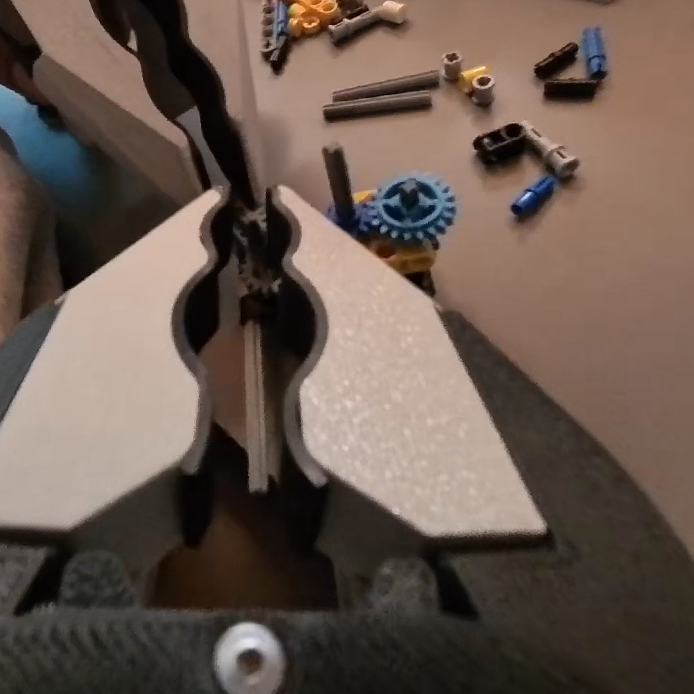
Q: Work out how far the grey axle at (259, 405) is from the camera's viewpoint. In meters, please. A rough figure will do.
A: 0.16m
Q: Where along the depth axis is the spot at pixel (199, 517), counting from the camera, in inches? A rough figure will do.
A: 3in
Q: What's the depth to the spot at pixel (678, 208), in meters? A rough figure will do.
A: 0.19m
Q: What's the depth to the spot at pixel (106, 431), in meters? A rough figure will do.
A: 0.07m
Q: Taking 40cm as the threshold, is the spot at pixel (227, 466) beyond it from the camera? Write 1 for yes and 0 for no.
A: 0
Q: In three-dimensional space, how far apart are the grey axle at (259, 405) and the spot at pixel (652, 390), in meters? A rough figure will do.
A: 0.10m
